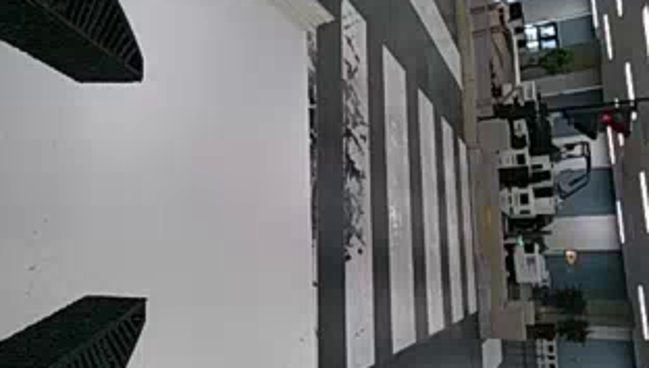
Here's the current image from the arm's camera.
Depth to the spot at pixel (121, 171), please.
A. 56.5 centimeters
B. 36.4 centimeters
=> B
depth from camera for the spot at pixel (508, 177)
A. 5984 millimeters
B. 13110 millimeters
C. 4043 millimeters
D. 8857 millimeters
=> D
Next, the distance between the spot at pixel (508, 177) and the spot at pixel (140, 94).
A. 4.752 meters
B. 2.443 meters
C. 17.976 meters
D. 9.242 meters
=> D
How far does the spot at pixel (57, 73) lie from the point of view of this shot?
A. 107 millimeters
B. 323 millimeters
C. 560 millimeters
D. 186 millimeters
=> B
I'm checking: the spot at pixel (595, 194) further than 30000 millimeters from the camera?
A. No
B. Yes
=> A
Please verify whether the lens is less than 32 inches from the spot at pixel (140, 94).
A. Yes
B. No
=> A
